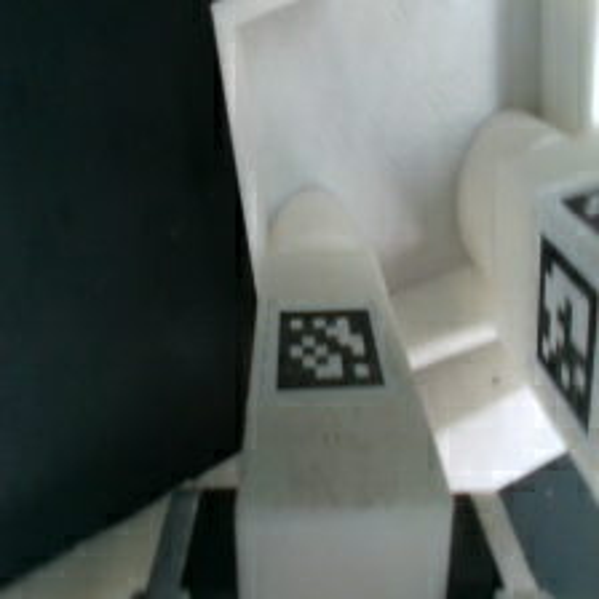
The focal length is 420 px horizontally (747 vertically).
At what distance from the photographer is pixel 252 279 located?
0.15 metres

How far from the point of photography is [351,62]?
0.451 ft

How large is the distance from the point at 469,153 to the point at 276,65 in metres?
0.07

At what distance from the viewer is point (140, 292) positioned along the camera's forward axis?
0.15 meters

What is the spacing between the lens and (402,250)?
153 millimetres

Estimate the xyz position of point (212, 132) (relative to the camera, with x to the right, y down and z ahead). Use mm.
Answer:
(-30, -30, 139)

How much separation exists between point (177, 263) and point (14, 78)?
0.06 metres

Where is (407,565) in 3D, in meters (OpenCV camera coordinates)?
(0.016, 0.023, 0.064)

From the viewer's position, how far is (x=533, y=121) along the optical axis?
0.13 metres

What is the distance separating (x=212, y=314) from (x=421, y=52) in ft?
0.29

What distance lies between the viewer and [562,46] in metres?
0.14

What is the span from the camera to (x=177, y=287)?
0.15 meters

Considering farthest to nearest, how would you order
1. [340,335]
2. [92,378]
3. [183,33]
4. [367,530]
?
[92,378]
[183,33]
[340,335]
[367,530]

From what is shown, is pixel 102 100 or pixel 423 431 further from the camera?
pixel 102 100

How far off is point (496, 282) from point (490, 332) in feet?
0.04

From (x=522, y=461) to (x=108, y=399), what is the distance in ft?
0.49

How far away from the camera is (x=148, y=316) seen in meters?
0.15

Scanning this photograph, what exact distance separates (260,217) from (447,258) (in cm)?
7.7

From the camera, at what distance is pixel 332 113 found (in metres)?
0.14

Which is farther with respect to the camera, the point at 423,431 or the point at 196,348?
the point at 196,348

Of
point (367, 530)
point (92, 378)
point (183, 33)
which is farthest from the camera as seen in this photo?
point (92, 378)

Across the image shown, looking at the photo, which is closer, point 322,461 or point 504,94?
point 322,461

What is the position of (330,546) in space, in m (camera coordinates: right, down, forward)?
(0.004, 0.021, 0.063)
